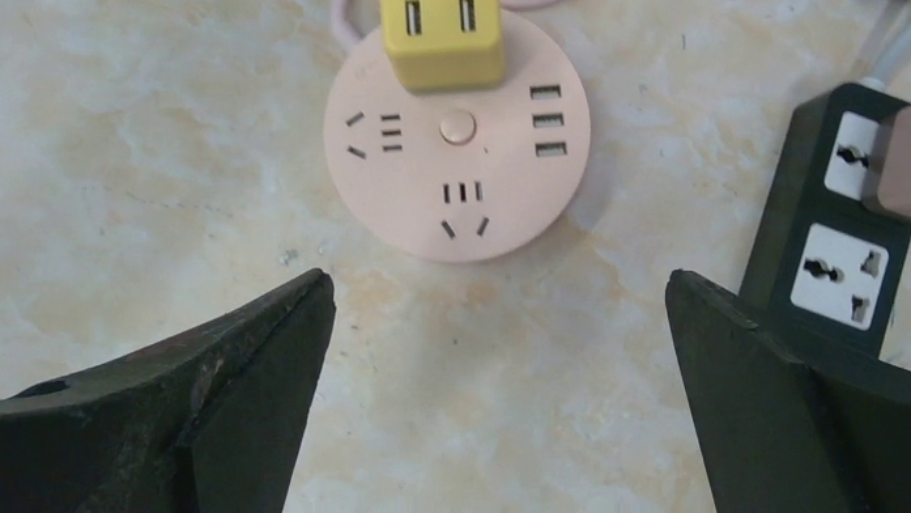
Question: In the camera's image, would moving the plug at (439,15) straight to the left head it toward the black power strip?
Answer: no

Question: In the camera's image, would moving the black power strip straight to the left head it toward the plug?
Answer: yes

